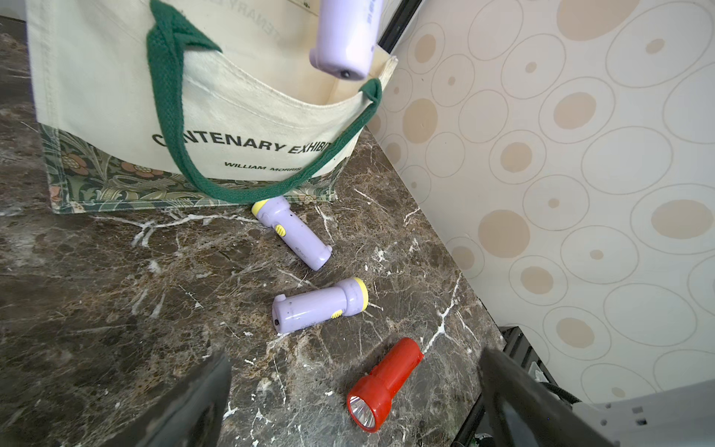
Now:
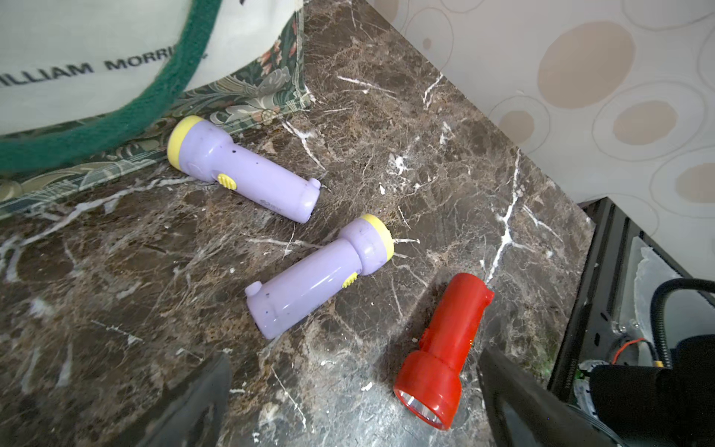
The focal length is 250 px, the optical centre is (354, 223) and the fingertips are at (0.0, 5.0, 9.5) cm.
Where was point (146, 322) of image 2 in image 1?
[208, 297]
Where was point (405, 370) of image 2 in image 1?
[357, 385]
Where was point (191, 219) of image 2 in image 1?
[249, 245]
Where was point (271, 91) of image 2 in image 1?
[315, 187]
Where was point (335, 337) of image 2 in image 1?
[316, 351]
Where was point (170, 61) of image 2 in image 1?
[298, 173]
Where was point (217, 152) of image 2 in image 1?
[282, 213]
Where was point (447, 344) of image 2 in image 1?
[388, 376]
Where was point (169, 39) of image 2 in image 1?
[302, 165]
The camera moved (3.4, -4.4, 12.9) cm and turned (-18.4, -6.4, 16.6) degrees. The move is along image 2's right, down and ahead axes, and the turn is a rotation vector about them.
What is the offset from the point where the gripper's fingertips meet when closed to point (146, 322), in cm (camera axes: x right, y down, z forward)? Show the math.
Same point in image 1: (208, 297)
Lens distortion: small
Corrected for the turn = (208, 297) rotated by (18.4, 6.4, -16.6) degrees = (263, 244)
Shift in x = 263 - 146 = 117 px
Pixels from centre = 263 - 354 = -91 px
Depth = (focal length × move right - pixels from centre × move ahead) / shift = (250 × 3.4 - (-91) × 12.9) / 117 = (850 - (-1173.9)) / 117 = 2023.9 / 117 = 17.3 cm
Right of the camera ≈ -14.3 cm
Down from the camera ≈ 6.4 cm
Offset = (right, down, depth) - fingertips = (-14.3, 6.4, 17.3) - (0.0, 5.0, 9.5) = (-14.3, 1.4, 7.8) cm
Is that point where the fingertips would close? no
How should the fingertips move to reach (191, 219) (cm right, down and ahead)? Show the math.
Same point in image 1: (249, 245)
Lens distortion: small
Corrected for the turn = (249, 245) rotated by (18.4, 6.4, -16.6) degrees = (279, 190)
Shift in x = 279 - 191 = 88 px
Pixels from centre = 279 - 354 = -75 px
Depth = (focal length × move right - pixels from centre × move ahead) / shift = (250 × 3.4 - (-75) × 12.9) / 88 = (850 - (-967.5)) / 88 = 1817.5 / 88 = 20.7 cm
Right of the camera = (x - centre x) × depth / focal length = (191 - 354) × 20.7 / 250 = -13.5 cm
Down from the camera = (y - centre y) × depth / focal length = (219 - 223) × 20.7 / 250 = -0.3 cm
Offset = (right, down, depth) - fingertips = (-13.5, -0.3, 20.7) - (0.0, 5.0, 9.5) = (-13.5, -5.3, 11.2) cm
Is that point where the fingertips would close? no
